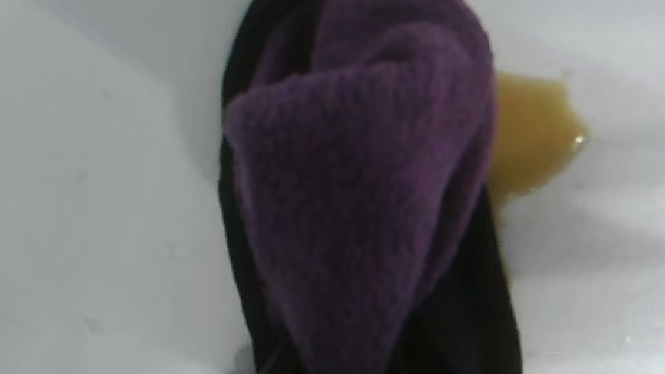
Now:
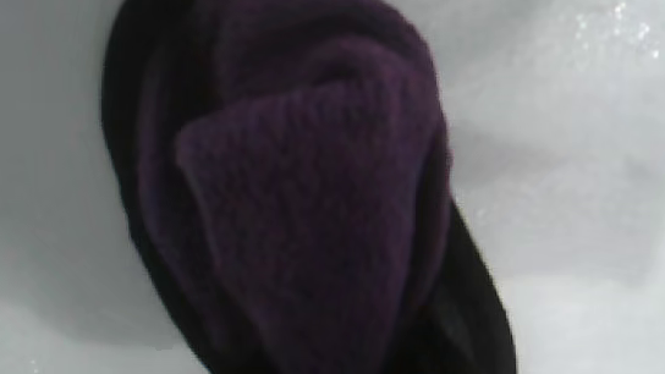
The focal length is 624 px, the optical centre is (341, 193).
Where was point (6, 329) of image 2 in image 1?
hidden
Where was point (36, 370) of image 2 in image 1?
out of view
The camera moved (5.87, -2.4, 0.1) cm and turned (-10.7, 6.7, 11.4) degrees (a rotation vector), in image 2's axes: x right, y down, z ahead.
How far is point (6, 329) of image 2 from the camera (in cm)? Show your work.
Same point in image 1: hidden, so can't triangulate
Depth ≈ 13.9 cm
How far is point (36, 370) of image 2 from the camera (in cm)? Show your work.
Same point in image 1: out of view, so can't triangulate
Depth ≈ 14.4 cm
